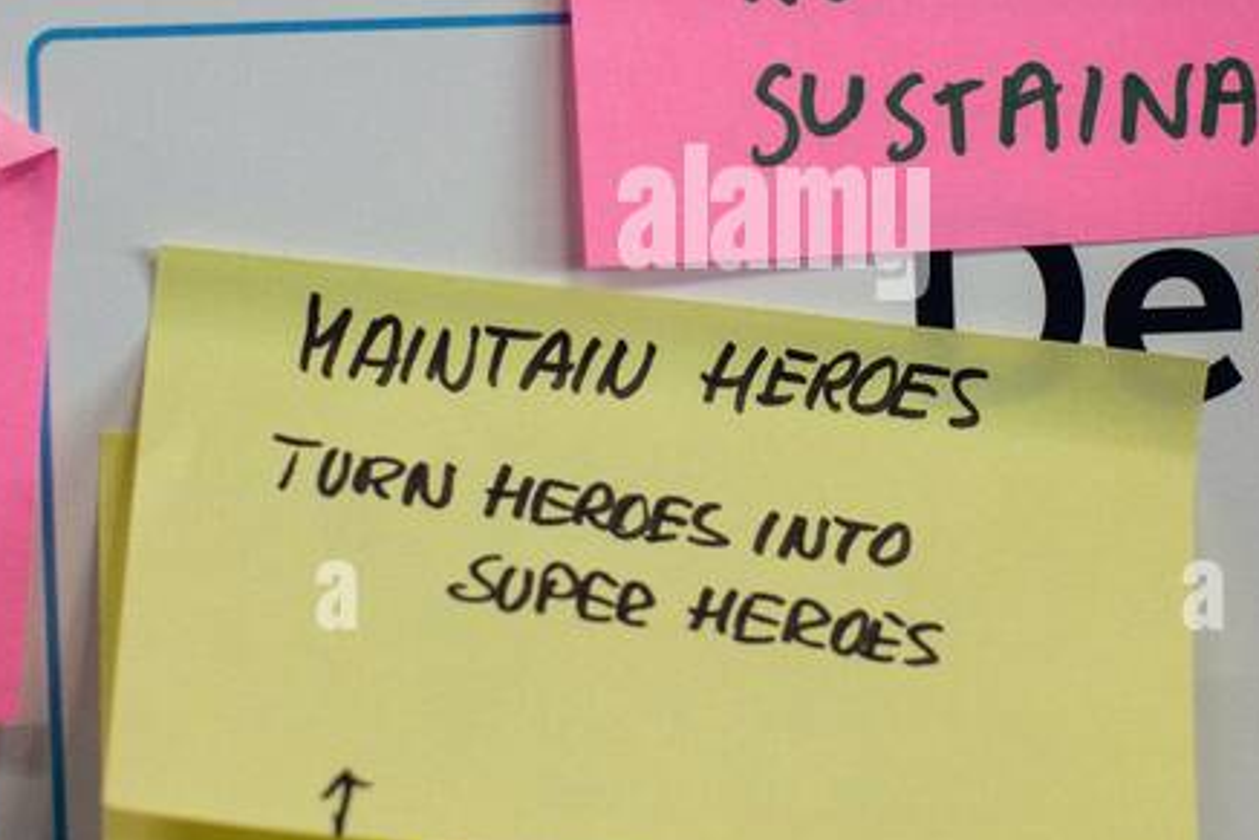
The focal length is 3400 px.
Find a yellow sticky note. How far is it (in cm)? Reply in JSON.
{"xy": [662, 587], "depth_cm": 40.5}
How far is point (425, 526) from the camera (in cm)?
40.3
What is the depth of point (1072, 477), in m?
0.409
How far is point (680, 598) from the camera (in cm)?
40.5
